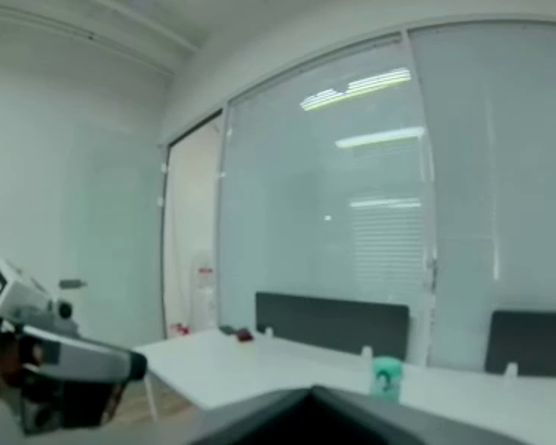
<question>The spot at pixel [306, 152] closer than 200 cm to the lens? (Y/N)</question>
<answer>Y.</answer>
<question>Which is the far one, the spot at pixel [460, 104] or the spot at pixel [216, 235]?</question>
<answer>spot at pixel [216, 235]</answer>
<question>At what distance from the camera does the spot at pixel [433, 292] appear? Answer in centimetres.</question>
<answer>70.7</answer>
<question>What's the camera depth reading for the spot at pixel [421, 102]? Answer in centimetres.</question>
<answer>87.9</answer>
